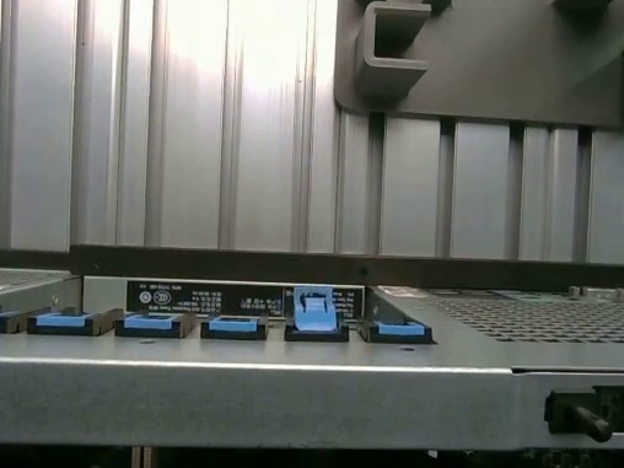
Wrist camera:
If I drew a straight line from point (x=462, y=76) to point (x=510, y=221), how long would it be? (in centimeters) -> 8.4 centimeters.
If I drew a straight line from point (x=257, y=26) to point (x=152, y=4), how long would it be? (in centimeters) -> 5.7 centimeters.
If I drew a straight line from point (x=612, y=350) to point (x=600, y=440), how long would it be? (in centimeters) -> 3.7 centimeters.
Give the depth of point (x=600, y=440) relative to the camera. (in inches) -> 3.5 inches.
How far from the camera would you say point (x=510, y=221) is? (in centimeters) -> 26.9 centimeters.
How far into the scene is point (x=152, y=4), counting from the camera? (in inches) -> 10.2 inches.
